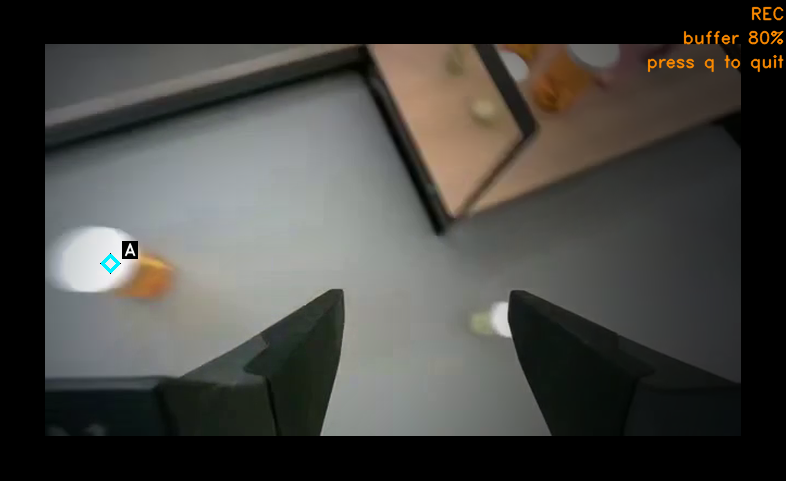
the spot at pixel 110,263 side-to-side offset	Left 20.0 cm.
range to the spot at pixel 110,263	23.2 cm.
